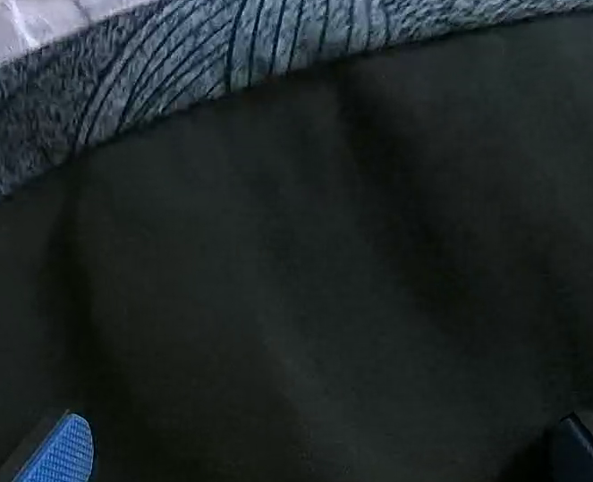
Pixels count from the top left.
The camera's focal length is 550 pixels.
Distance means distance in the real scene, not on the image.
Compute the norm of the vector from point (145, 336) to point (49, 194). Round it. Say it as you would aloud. Five centimetres
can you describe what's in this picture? a close-up of a dark, slightly wrinkled cloth beside a grey patterned fabric, with blue-padded gripper tips peeking in at the bottom corners.
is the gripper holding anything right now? nothing that can be seen
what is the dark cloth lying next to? it's next to a grey textured fabric with dark curved lines.
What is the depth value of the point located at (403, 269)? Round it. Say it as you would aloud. Twelve centimetres
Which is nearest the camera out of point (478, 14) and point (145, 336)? Point (145, 336)
